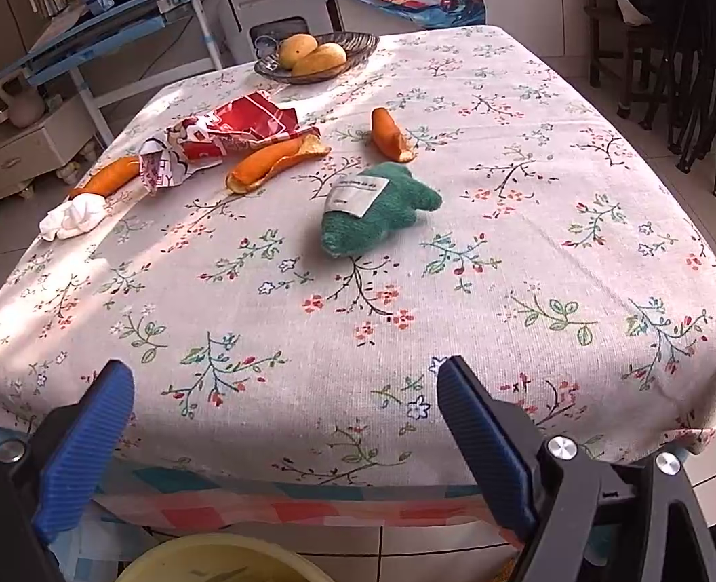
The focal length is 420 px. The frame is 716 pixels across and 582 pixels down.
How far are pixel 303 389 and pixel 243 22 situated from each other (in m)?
1.328

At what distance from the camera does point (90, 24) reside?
81.5cm

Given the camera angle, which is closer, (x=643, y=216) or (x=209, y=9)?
(x=643, y=216)

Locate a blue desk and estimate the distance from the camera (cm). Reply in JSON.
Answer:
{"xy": [123, 30], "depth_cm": 87.9}

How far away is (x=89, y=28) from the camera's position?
844mm

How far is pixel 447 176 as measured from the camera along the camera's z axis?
246mm

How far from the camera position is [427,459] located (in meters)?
0.164

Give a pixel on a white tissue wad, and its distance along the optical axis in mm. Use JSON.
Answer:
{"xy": [76, 216], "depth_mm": 273}

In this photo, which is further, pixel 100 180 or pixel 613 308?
pixel 100 180

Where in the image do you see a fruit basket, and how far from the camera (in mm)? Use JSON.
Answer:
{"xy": [316, 53], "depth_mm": 384}

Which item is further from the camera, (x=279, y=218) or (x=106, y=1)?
(x=106, y=1)

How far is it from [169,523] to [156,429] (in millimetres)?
255

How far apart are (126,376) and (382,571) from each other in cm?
48.9

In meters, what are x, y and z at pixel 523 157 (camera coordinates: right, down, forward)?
(0.112, -0.084, 0.250)

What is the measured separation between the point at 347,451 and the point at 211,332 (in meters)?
0.086

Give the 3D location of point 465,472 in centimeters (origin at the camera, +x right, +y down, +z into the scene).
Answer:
(5.0, 8.1, 17.1)

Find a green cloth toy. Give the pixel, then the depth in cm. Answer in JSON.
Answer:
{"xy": [374, 209], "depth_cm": 20.3}

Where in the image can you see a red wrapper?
[239, 128]

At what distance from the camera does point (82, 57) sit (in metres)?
0.913

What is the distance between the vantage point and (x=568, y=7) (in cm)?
104.4

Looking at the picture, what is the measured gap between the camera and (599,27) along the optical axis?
3.428ft

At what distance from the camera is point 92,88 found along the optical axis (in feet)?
4.394
